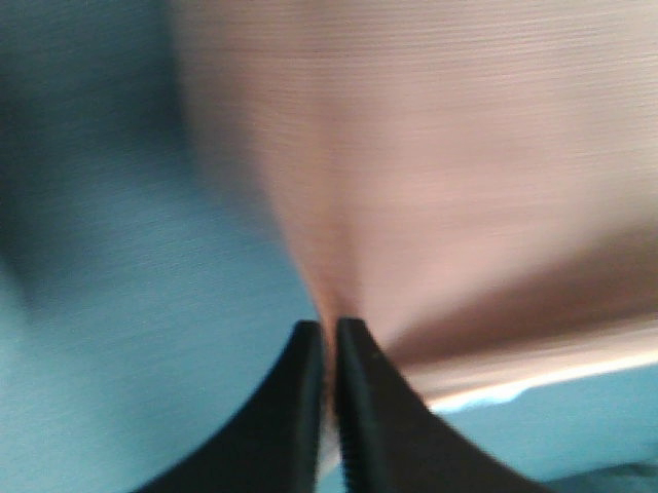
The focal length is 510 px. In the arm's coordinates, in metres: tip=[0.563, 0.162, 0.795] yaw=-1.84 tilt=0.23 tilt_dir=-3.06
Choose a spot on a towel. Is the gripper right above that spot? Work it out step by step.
Towel: pixel (432, 154)
Where the gripper would land: (311, 230)
Error right in the picture ≈ 0.036 m
Error up in the picture ≈ 0.027 m
Picture right, in the arm's axes = (cos(yaw), sin(yaw)) = (cos(-1.84), sin(-1.84)) = (-0.266, -0.964)
Picture up, in the arm's axes = (-sin(yaw), cos(yaw)) = (0.964, -0.266)
Move = error right · picture right + error up · picture up = 0.036 · (-0.266, -0.964) + 0.027 · (0.964, -0.266) = (0.016, -0.042) m
New position = tip + move = (0.563, 0.162) + (0.016, -0.042) = (0.579, 0.120) m
Length of the move = √(0.016² + (-0.042)²) = 0.045 m
Lined up (within 0.02 m)? 0.045 ≥ 0.02, so no
